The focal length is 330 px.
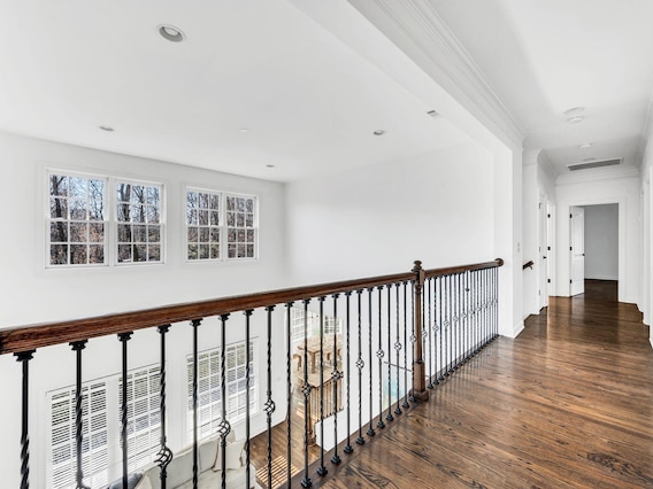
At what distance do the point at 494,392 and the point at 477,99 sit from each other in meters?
2.41

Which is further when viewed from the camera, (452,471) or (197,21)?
(197,21)

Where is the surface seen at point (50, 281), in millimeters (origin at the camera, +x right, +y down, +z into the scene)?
(-3609, 489, 4452)

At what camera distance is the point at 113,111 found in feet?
11.3

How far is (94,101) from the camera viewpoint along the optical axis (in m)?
3.20

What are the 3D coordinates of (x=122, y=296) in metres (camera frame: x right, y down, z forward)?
(-3.05, 0.78, 5.05)

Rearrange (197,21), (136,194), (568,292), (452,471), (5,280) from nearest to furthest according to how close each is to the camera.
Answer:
(452,471), (197,21), (5,280), (136,194), (568,292)

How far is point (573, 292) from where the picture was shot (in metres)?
6.47

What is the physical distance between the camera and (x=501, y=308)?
3968mm

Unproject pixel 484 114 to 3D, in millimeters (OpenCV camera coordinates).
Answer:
(1443, -1188, 2941)

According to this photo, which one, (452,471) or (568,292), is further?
(568,292)

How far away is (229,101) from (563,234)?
20.8ft

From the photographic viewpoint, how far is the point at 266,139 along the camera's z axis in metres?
4.32

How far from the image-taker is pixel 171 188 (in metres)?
5.54

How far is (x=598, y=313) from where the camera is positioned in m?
4.92

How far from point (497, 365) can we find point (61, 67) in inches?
174

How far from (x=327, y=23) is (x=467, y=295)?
2.71 meters

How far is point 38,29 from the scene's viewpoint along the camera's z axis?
2150 millimetres

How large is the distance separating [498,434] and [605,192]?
5.97m

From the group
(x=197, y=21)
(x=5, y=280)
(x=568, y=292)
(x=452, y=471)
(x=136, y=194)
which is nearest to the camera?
(x=452, y=471)

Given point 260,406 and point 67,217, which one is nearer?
point 67,217

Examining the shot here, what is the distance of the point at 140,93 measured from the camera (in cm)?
302

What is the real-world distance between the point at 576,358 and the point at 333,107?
3.44 metres
